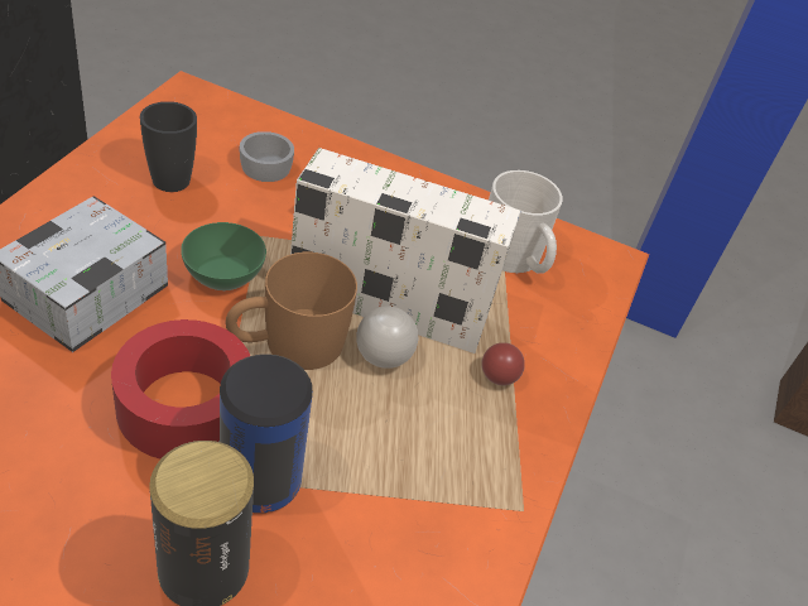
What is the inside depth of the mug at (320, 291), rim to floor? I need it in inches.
2.8 inches
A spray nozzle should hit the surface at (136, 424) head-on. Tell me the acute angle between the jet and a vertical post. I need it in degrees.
90°
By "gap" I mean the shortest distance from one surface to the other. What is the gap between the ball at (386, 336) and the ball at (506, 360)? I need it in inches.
2.5 inches
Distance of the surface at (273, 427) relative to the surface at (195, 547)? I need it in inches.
3.7 inches
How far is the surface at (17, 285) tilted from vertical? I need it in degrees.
0°
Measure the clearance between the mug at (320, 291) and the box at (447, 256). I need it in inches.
0.5 inches
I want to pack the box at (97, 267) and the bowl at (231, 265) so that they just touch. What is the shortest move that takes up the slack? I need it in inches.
0.6 inches
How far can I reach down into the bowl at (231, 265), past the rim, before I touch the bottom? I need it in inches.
1.2 inches
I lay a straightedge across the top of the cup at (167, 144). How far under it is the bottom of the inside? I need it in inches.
3.1 inches
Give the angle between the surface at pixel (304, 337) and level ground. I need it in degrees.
87°
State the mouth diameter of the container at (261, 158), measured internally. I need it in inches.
2.0 inches
